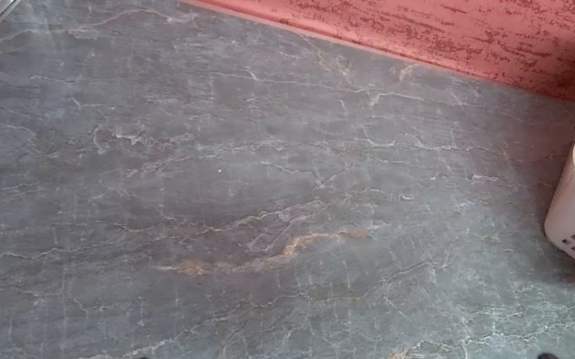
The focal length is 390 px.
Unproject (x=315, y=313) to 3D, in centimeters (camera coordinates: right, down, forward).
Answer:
(2.3, 9.4, 30.3)

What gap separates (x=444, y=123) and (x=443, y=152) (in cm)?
4.4

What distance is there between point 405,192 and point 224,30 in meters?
0.27

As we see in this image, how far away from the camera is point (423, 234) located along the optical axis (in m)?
0.35

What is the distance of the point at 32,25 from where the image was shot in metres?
0.42

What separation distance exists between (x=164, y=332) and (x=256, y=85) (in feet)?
0.79

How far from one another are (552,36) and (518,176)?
20.2 cm

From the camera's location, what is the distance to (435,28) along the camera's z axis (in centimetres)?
48.7

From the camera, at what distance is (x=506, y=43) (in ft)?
1.59

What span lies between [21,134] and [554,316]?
0.48 m

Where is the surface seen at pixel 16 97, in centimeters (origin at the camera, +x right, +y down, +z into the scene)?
(-22.8, -6.7, 36.8)

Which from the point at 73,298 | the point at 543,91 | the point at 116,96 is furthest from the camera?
the point at 543,91

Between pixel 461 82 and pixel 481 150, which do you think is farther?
pixel 461 82

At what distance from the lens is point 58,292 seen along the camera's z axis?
11.38 inches

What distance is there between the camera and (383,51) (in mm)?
524

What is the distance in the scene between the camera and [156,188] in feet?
1.12

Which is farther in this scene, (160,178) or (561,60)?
(561,60)

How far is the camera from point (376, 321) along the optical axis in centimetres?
30.6

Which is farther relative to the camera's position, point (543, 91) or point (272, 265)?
point (543, 91)

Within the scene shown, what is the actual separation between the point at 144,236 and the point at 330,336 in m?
0.16

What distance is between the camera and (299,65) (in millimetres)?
453

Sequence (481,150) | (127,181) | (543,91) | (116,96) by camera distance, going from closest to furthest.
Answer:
(127,181) → (116,96) → (481,150) → (543,91)

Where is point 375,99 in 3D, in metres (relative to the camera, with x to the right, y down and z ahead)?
(0.104, -0.087, 0.443)
